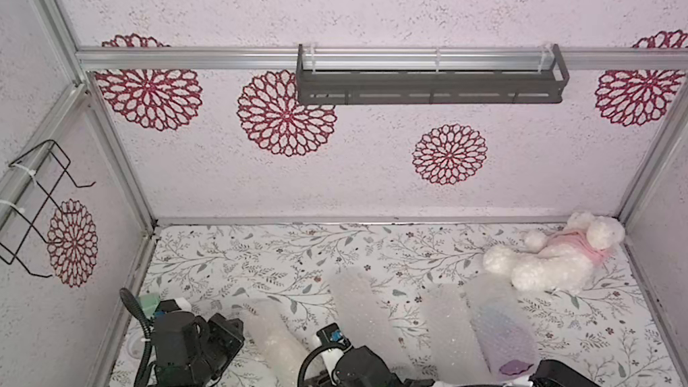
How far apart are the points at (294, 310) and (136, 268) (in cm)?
43.4
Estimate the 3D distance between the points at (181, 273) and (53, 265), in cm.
27.4
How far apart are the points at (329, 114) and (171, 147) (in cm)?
36.2
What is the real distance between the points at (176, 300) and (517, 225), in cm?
81.3
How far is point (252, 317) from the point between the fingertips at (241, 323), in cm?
9.4
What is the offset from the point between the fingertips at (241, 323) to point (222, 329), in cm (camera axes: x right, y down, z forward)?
-0.1, -0.1, -11.2
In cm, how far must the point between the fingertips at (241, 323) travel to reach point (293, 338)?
11.6
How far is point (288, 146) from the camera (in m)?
1.121
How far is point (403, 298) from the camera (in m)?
1.099
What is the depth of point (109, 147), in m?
1.075
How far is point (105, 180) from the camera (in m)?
1.111
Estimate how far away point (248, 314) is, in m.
1.005
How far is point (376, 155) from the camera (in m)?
1.145
